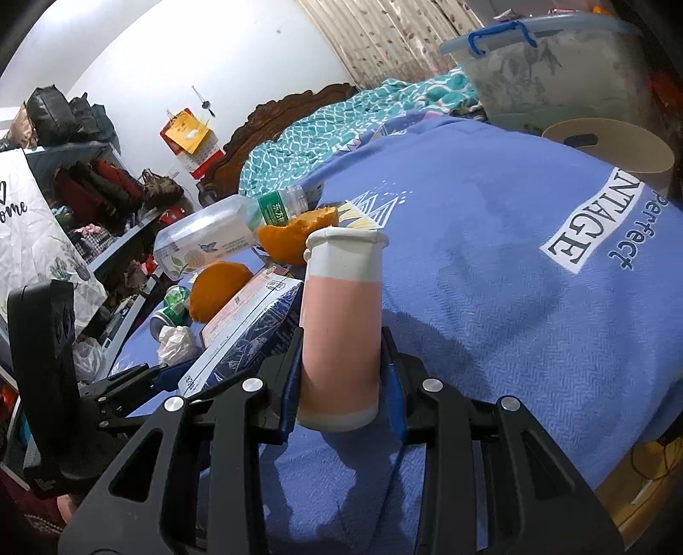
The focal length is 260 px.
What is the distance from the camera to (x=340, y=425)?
0.093 m

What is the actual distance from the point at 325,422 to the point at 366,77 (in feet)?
8.461

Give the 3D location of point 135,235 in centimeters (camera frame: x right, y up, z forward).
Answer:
(-160.6, 30.1, 158.6)

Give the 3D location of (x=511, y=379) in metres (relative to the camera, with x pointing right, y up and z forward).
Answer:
(0.078, -0.048, 0.096)

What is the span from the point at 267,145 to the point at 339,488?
2.374m

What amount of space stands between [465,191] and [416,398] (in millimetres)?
220

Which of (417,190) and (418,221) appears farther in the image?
(417,190)

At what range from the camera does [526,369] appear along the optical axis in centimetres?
9.4

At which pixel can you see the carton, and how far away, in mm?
(252, 337), 162 mm

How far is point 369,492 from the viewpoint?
9.1cm

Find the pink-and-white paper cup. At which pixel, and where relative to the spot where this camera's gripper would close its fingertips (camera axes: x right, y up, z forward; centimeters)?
(341, 324), offset (-0.1, 1.7, -2.8)

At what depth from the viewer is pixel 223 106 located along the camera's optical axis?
6.255ft

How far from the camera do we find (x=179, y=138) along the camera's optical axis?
1867 millimetres

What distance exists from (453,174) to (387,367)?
10.09 inches

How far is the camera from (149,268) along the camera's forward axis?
5.002 feet

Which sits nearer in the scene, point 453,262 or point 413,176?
point 453,262

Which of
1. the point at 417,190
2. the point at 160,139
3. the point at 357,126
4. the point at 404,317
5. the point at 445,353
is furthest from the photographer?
the point at 160,139

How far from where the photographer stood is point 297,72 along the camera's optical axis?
6.361 feet

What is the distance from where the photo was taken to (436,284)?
0.168 m
